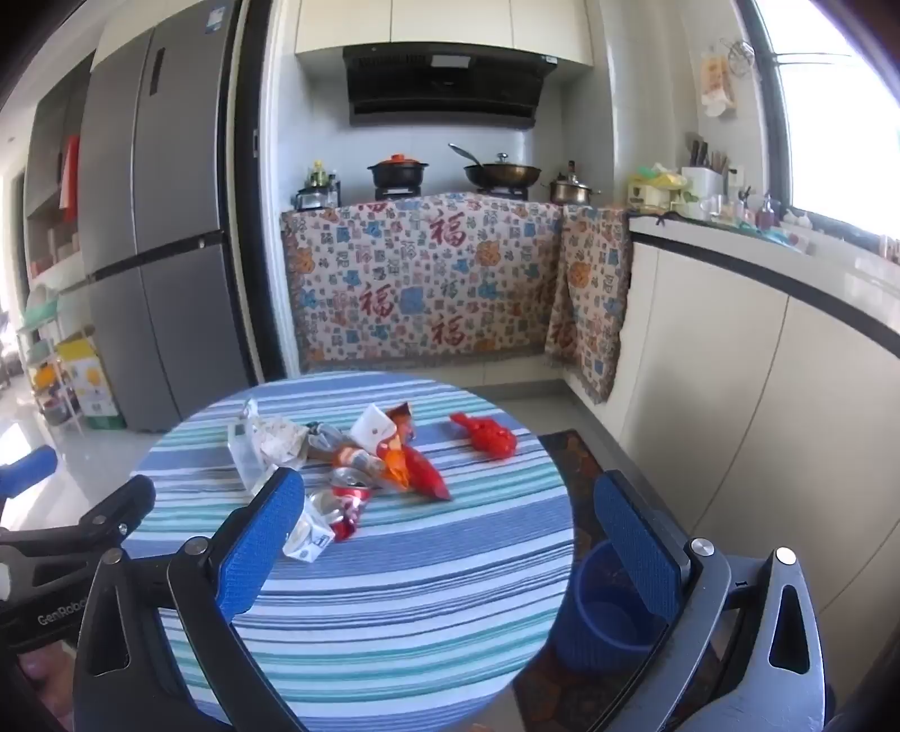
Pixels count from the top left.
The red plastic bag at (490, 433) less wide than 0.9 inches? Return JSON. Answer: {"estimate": false}
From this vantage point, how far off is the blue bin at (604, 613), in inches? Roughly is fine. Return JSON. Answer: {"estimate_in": 23}
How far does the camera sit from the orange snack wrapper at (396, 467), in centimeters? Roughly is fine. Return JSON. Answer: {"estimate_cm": 39}
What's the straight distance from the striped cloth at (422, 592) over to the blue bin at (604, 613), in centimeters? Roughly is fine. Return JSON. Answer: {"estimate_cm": 56}
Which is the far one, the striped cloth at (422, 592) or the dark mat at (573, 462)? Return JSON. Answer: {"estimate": "dark mat"}
